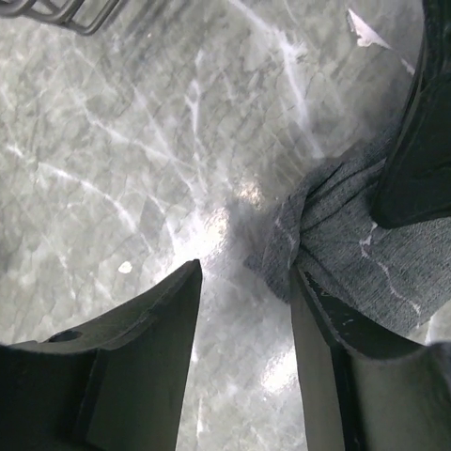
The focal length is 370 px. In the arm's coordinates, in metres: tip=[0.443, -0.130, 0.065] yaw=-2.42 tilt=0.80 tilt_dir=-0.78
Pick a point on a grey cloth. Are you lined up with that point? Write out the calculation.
Grey cloth: at (396, 274)
Where the gripper would land if it went straight down: (255, 253)
Gap right in the image: about 0.068 m
Gap up in the image: about -0.006 m
Image right, in the arm's axes = (cos(yaw), sin(yaw)) = (cos(-2.42), sin(-2.42)) = (-0.751, -0.661)
Image up, in the arm's axes = (-sin(yaw), cos(yaw)) = (0.661, -0.751)
Move = gap right * image right + gap up * image up = 0.068 * (-0.751, -0.661) + (-0.006) * (0.661, -0.751) = (-0.055, -0.040) m
New position = tip + move = (0.443, -0.130) + (-0.055, -0.040) = (0.388, -0.170) m
Length of the move = sqrt((-0.055)^2 + (-0.040)^2) = 0.068 m
Lined up (within 0.02 m)? 0.068 >= 0.02, so no
